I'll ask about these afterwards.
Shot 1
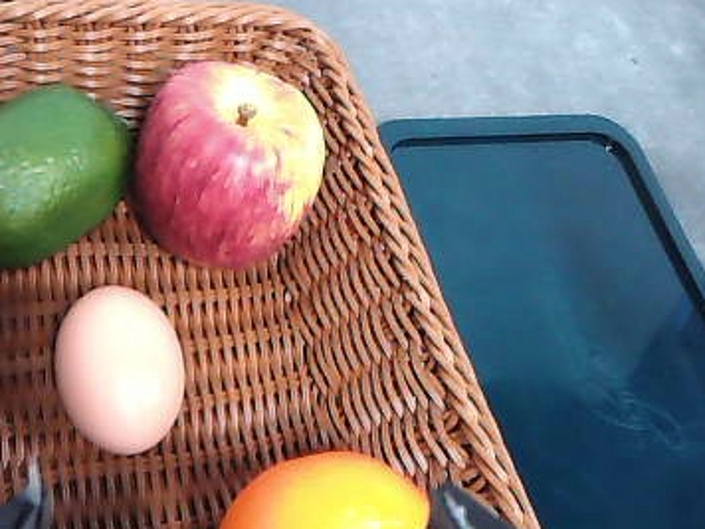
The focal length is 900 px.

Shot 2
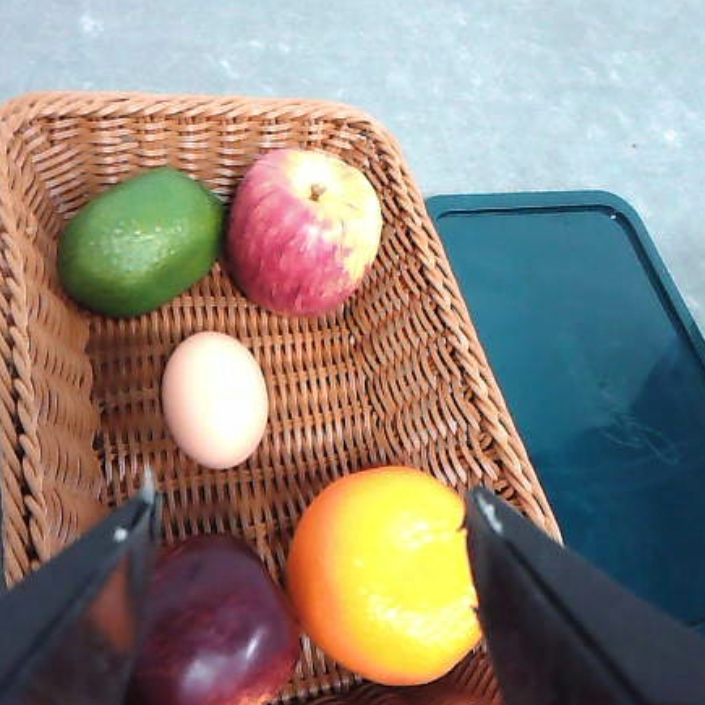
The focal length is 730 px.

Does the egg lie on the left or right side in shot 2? Left
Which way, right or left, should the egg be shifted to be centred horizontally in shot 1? Right
